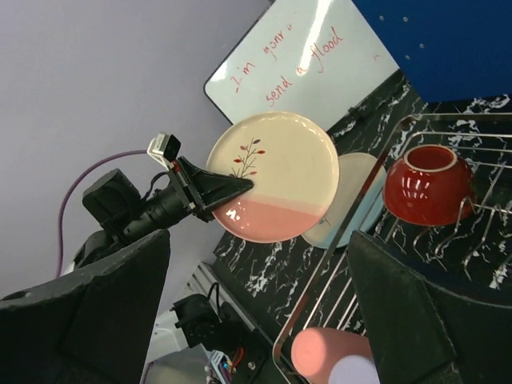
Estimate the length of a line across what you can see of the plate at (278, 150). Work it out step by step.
Physical size ≈ 20.2 cm
Opposite edges: (265, 113), (283, 240)
Size in pixels = √((283 - 265)² + (240 - 113)²) = 128 px
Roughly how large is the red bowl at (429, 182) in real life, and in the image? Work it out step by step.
Physical size ≈ 10.6 cm
Opposite edges: (429, 145), (429, 226)
Size in pixels = 226 - 145 = 81 px
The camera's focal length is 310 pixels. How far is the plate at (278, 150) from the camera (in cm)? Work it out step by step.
Depth = focal length × physical size / size in pixels = 310 × 20.2 / 128 = 48.9 cm
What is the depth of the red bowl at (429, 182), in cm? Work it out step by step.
Depth = focal length × physical size / size in pixels = 310 × 10.6 / 81 = 40.6 cm
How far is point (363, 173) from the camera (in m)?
0.60
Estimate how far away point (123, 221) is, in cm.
46.3
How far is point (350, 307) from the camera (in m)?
0.49
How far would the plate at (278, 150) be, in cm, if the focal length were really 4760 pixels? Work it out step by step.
Depth = focal length × physical size / size in pixels = 4760 × 20.2 / 128 = 751.2 cm
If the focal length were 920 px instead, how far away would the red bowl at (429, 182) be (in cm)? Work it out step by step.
Depth = focal length × physical size / size in pixels = 920 × 10.6 / 81 = 120.4 cm
